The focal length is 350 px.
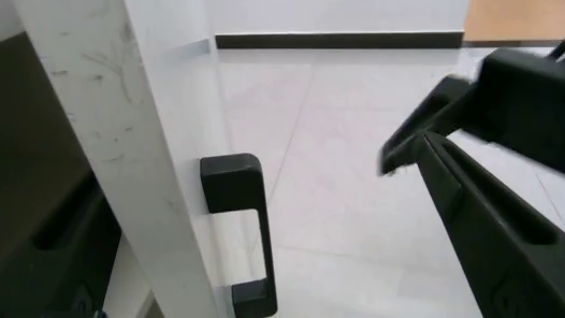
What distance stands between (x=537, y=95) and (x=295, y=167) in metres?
0.933

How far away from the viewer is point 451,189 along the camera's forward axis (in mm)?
103

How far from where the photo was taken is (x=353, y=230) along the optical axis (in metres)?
0.918

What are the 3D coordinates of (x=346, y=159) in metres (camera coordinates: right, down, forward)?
(0.190, 0.002, 1.094)

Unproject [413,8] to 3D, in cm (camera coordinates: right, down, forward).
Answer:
(54.6, -63.7, 154.5)

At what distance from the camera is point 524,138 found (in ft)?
0.630

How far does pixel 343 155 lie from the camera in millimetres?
1103

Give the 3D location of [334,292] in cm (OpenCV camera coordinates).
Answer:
(11.5, 30.1, 79.8)

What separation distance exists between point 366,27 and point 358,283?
3.930ft

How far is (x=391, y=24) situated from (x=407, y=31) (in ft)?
0.266

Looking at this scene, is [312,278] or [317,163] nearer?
[312,278]

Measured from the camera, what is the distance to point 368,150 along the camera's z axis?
1.146m

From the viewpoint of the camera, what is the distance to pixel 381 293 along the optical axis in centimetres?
76.4

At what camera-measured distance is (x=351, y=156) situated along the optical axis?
43.50 inches

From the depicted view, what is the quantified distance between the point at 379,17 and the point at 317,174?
89.0cm

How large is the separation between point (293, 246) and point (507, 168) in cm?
66.2

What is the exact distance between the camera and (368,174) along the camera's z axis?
1.056 m

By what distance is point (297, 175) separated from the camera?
1.072 meters

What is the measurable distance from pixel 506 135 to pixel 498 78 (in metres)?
0.034
